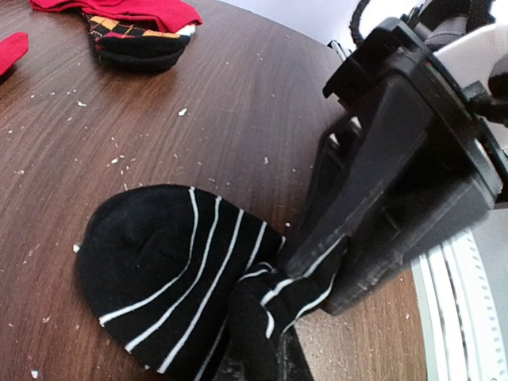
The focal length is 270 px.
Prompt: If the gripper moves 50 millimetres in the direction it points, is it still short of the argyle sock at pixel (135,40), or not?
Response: yes

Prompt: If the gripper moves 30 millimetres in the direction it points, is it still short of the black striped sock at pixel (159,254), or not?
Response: no

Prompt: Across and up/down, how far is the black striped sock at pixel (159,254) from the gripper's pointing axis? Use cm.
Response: left by 4.2 centimetres, up by 2.4 centimetres

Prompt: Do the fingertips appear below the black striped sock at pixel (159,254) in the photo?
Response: yes

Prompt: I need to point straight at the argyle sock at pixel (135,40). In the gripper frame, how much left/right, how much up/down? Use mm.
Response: left by 89 millimetres, up by 123 millimetres

